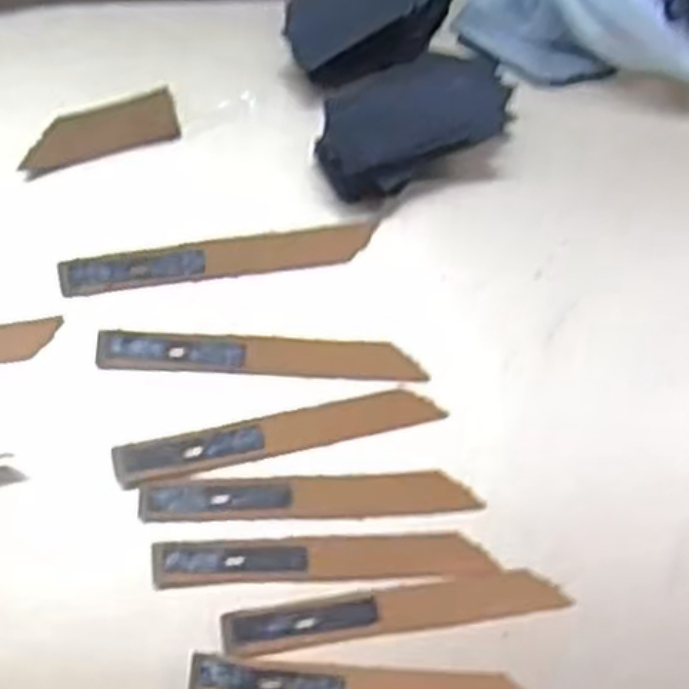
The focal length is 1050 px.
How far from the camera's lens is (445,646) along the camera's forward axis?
1.230ft

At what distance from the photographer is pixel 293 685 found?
0.365 meters

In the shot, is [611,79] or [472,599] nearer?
[472,599]

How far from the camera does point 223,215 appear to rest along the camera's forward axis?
0.428 metres

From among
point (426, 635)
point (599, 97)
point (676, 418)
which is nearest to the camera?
point (426, 635)

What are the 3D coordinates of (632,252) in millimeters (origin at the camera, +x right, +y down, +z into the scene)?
(115, -36, 436)

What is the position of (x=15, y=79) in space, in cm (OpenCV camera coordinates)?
(-13.6, -10.8, 43.8)

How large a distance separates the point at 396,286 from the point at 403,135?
2.27 inches

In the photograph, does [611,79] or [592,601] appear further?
[611,79]

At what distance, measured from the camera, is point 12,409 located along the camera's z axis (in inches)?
15.47

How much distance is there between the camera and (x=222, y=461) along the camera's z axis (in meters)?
0.390

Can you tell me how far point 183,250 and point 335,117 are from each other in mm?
78

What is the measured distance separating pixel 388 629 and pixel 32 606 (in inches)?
5.13

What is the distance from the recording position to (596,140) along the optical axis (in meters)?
0.454

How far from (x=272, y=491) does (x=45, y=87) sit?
7.59 inches

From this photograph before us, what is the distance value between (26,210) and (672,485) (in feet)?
0.898

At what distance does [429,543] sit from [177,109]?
8.06 inches

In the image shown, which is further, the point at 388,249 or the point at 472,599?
the point at 388,249

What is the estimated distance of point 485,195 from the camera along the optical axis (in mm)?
441

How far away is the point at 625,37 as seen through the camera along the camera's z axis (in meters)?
0.442

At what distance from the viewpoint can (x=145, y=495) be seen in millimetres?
384

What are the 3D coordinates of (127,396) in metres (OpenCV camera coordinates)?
(-0.083, 0.020, 0.398)

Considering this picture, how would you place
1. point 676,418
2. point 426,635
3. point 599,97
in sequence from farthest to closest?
point 599,97, point 676,418, point 426,635
